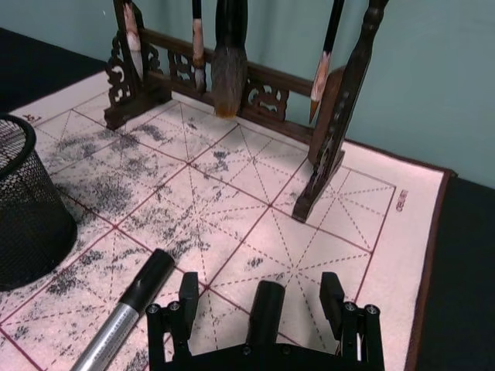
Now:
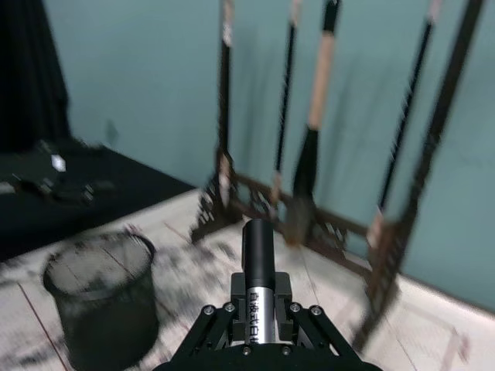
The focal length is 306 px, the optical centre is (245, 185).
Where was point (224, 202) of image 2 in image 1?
[138, 71]
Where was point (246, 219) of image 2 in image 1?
[175, 97]
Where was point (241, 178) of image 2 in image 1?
[155, 37]
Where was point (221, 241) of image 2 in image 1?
[145, 122]
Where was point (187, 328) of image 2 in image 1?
[111, 223]
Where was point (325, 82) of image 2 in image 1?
out of view
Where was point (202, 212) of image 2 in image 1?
[112, 86]
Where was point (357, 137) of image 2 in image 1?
out of view
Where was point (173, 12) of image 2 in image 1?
out of view
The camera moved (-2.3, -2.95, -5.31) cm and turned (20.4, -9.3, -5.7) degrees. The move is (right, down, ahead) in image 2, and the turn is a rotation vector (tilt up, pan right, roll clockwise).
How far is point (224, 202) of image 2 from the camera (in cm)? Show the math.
Same point in image 1: (138, 71)
Lens distortion: small
With the camera's turn undone = (138, 71) rotated by (-20.4, 9.3, 5.7) degrees = (202, 180)
Shift in x = 202 - 224 = -22 px
Pixels from centre = 202 - 245 = -43 px
Depth = (focal length * move right - pixels from centre * move ahead) / shift = (306 * (-2.3) - (-43) * (-5.31)) / (-22) = (-703.8 - 228.33) / (-22) = -932.13 / (-22) = 42.4 cm
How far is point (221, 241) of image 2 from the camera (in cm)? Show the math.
Same point in image 1: (145, 122)
Lens distortion: small
With the camera's turn undone = (145, 122) rotated by (-20.4, 9.3, 5.7) degrees = (200, 226)
Shift in x = 200 - 221 = -21 px
Pixels from centre = 200 - 245 = -45 px
Depth = (focal length * move right - pixels from centre * move ahead) / shift = (306 * (-2.3) - (-45) * (-5.31)) / (-21) = (-703.8 - 238.95) / (-21) = -942.75 / (-21) = 44.9 cm
